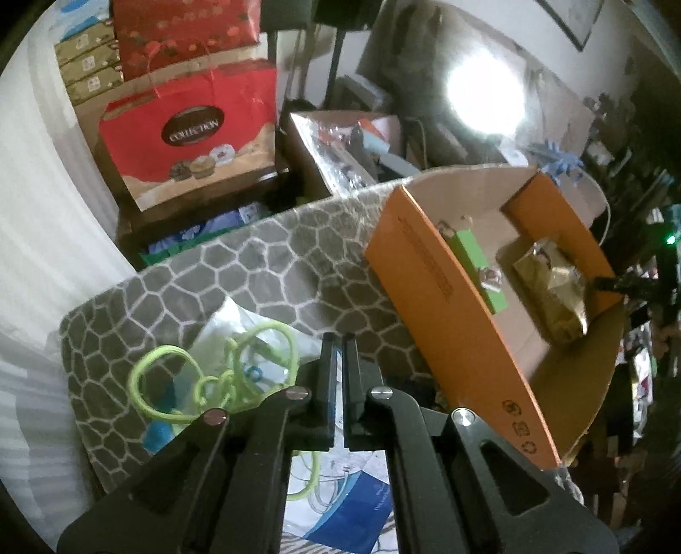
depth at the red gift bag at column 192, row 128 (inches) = 14.3
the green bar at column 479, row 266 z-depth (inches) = 9.7
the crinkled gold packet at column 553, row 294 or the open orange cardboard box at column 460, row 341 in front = open orange cardboard box
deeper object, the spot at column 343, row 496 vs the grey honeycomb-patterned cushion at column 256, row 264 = grey honeycomb-patterned cushion at column 256, row 264
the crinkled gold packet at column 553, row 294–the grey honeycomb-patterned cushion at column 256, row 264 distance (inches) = 13.3
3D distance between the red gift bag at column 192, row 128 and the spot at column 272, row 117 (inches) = 6.4
